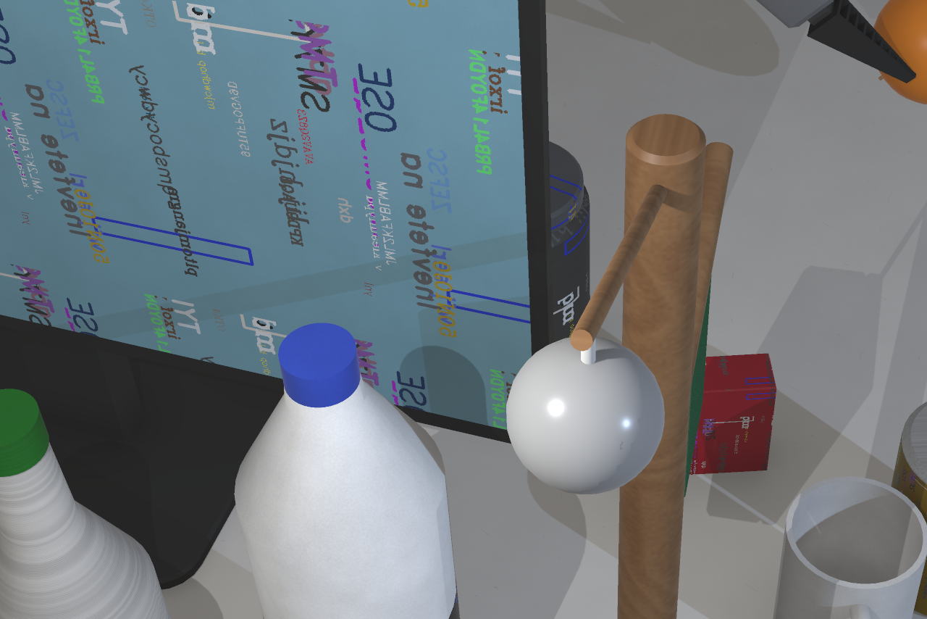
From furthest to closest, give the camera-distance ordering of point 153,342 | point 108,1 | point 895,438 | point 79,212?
point 895,438 > point 153,342 > point 79,212 > point 108,1

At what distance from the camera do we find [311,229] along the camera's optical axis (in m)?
0.791

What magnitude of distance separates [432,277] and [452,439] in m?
0.232

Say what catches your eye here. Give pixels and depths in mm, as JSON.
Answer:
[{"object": "bottle", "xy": [344, 496], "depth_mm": 638}]

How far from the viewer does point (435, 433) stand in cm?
100.0

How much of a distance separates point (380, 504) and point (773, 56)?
71.9 centimetres

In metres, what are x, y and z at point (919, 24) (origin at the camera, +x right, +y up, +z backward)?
(0.287, 0.180, -1.027)

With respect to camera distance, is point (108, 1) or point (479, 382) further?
point (479, 382)

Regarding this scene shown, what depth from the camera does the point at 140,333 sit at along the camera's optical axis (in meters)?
0.897

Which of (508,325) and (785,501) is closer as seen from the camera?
(508,325)

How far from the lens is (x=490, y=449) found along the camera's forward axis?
989mm

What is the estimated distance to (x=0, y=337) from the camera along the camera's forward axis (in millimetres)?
1068

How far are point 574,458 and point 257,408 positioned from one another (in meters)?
0.637

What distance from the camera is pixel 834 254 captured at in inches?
43.03

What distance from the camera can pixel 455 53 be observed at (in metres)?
0.684

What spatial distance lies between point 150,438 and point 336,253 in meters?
0.262

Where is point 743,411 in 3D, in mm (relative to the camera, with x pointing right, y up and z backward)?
(159, -58, -927)

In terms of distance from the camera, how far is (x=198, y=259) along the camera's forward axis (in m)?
0.835
